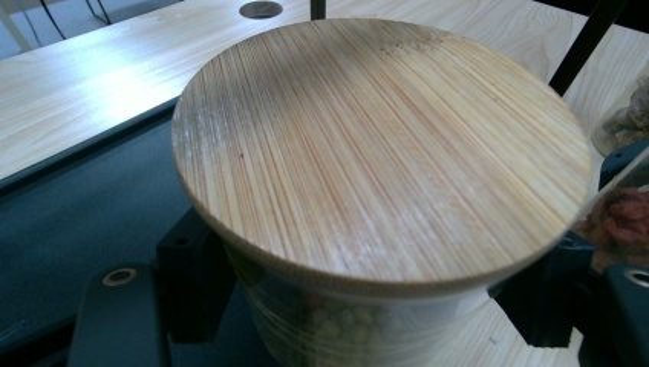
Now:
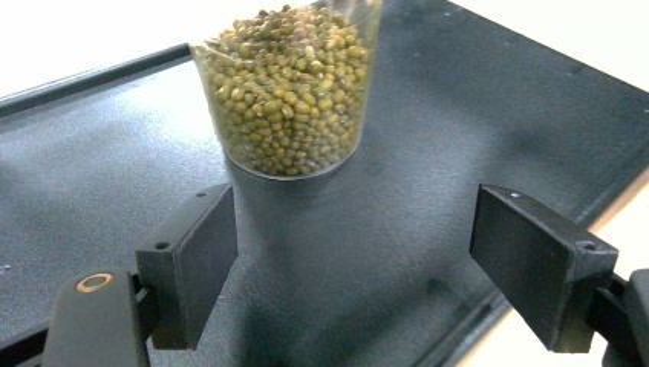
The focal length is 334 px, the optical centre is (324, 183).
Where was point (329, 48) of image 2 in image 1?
moved
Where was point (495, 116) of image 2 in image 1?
hidden
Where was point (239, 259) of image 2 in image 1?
hidden
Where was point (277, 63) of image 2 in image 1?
moved
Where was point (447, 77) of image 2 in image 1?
hidden
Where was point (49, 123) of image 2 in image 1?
[36, 200]
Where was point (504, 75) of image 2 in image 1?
hidden
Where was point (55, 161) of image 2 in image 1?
[47, 232]
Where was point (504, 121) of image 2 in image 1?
hidden
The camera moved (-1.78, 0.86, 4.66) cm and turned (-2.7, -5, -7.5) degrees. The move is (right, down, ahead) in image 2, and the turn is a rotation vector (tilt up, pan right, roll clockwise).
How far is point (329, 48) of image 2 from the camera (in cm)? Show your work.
In image 1: it moved, so can't triangulate
Depth ~ 10.0 cm
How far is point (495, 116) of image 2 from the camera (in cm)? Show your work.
In image 1: hidden, so can't triangulate
Depth ~ 16.0 cm
